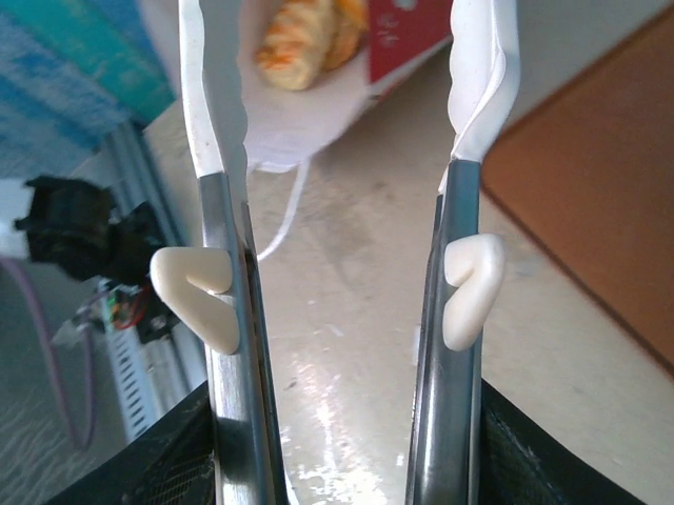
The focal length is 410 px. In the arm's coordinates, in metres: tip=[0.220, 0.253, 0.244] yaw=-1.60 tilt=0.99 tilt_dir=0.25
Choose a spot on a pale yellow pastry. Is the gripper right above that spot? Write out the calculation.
Pale yellow pastry: at (298, 39)
Where the gripper would land: (477, 430)
Gap right in the picture: about -0.110 m
Gap up in the picture: about 0.358 m
Picture right, in the arm's axes = (cos(yaw), sin(yaw)) = (cos(-1.60), sin(-1.60)) = (-0.029, -1.000)
Picture up, in the arm's axes = (-sin(yaw), cos(yaw)) = (1.000, -0.029)
Move = gap right * picture right + gap up * picture up = -0.110 * (-0.029, -1.000) + 0.358 * (1.000, -0.029) = (0.361, 0.100) m
Target = tip + move = (0.220, 0.253) + (0.361, 0.100) = (0.581, 0.353) m
Length of the move = sqrt(0.361^2 + 0.100^2) = 0.375 m
Lined up (within 0.02 m)? 0.375 >= 0.02, so no
